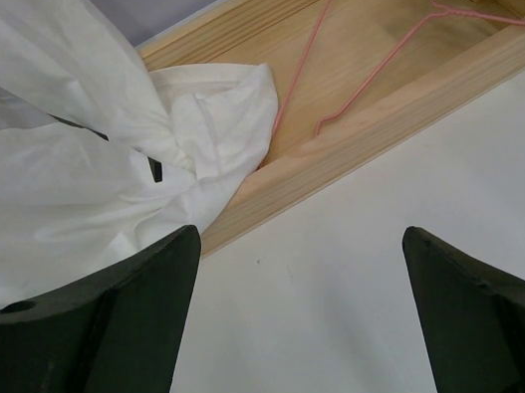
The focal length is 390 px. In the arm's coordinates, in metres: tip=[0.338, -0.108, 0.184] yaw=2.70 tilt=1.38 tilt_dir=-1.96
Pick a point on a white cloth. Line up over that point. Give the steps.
White cloth: at (77, 202)
Spot straight below the gripper: (358, 320)
Gap right in the image ≈ -0.183 m
Gap up in the image ≈ 0.066 m
Image right, in the arm's axes = (cos(yaw), sin(yaw)) = (cos(2.70), sin(2.70)) = (-0.904, 0.427)
Image up, in the arm's axes = (-sin(yaw), cos(yaw)) = (-0.427, -0.904)
Move = gap right * image right + gap up * image up = -0.183 * (-0.904, 0.427) + 0.066 * (-0.427, -0.904) = (0.137, -0.138) m
Goal = tip + move = (0.338, -0.108) + (0.137, -0.138) = (0.475, -0.246) m
Distance to move = sqrt(0.137^2 + (-0.138)^2) = 0.194 m
Lined up before moving (within 0.02 m)? 0.194 >= 0.02, so no
